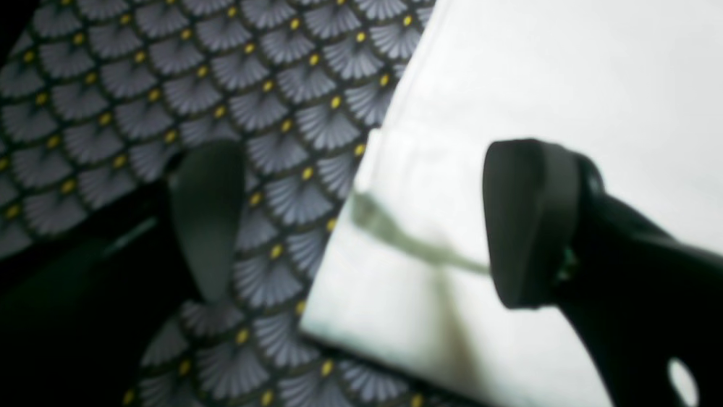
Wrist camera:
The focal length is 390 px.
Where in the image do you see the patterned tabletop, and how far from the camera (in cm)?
column 201, row 48, 22 centimetres

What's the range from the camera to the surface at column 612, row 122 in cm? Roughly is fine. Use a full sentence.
The photo places the surface at column 612, row 122 at a depth of 18 centimetres.

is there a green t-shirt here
No.

